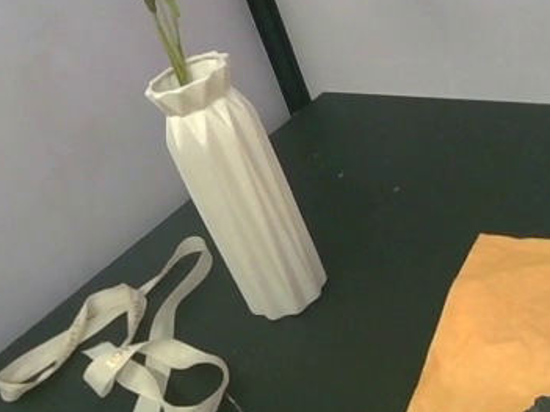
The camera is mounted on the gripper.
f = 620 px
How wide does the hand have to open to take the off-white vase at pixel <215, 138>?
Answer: About 3.1 in, judging by the image.
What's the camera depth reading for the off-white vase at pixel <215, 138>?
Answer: That's 18.7 in.
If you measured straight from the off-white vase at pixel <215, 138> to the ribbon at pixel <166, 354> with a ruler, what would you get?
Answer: roughly 8.8 in
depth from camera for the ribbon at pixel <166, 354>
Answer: Depth: 23.0 in.
